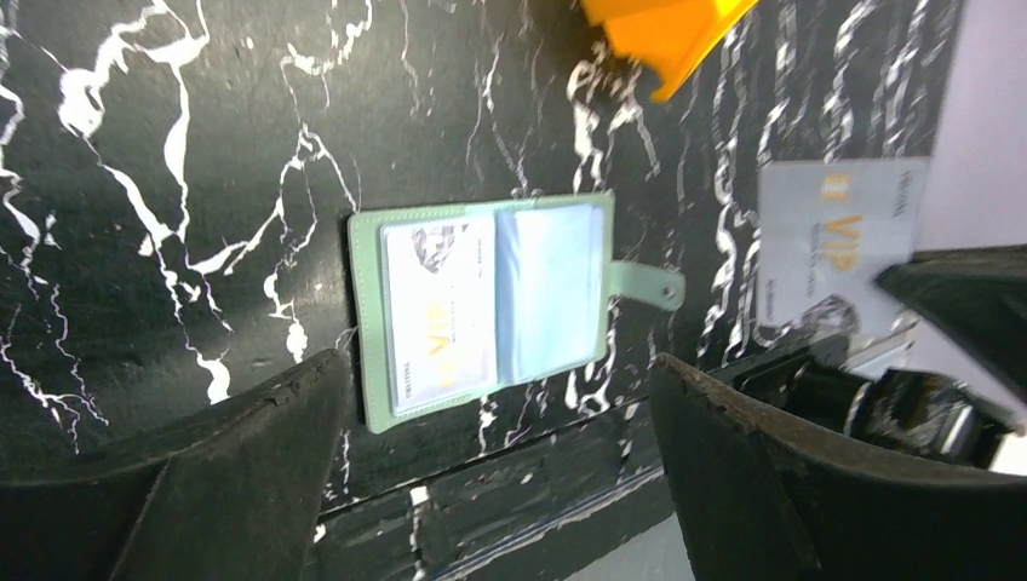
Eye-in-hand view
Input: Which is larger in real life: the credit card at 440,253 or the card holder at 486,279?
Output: the card holder
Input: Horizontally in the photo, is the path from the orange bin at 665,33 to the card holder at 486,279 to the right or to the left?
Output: left
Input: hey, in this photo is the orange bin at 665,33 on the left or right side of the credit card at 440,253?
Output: right
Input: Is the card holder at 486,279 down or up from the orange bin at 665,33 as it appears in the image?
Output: down
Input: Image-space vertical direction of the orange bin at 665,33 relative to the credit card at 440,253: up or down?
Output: up
